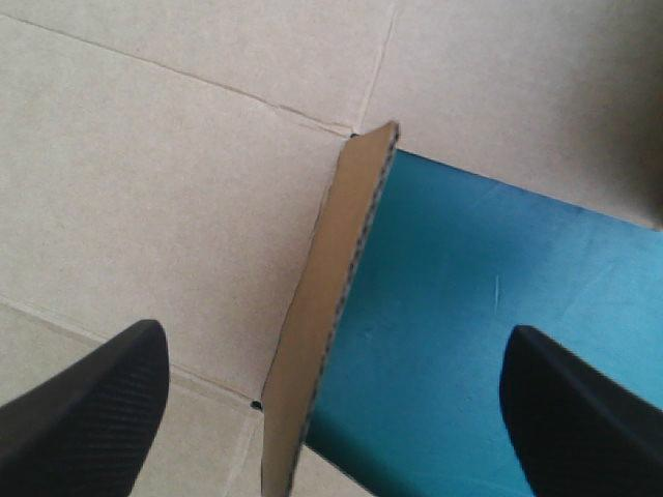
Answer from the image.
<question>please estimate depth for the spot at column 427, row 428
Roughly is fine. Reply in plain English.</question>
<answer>The spot at column 427, row 428 has a depth from the camera of 0.19 m.</answer>
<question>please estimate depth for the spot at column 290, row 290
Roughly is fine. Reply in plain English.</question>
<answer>The spot at column 290, row 290 has a depth from the camera of 0.19 m.</answer>
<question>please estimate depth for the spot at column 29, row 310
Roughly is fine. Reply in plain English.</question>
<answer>The spot at column 29, row 310 has a depth from the camera of 0.21 m.</answer>
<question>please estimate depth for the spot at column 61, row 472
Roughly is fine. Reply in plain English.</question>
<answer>The spot at column 61, row 472 has a depth from the camera of 0.08 m.</answer>
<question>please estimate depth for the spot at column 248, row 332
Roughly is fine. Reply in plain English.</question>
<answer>The spot at column 248, row 332 has a depth from the camera of 0.19 m.</answer>
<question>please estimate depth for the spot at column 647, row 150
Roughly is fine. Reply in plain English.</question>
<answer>The spot at column 647, row 150 has a depth from the camera of 0.16 m.</answer>
